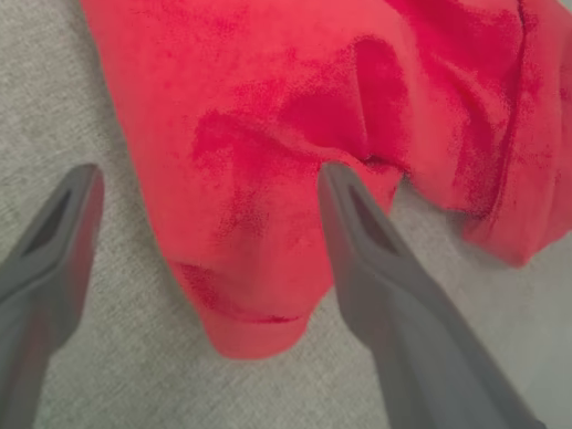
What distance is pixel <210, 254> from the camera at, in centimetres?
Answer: 14.7
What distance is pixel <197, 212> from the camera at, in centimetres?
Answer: 14.5
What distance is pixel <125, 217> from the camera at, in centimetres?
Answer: 16.3
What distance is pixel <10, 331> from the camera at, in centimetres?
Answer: 6.7
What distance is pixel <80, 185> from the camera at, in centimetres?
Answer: 9.1
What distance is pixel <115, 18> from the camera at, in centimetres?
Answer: 14.1
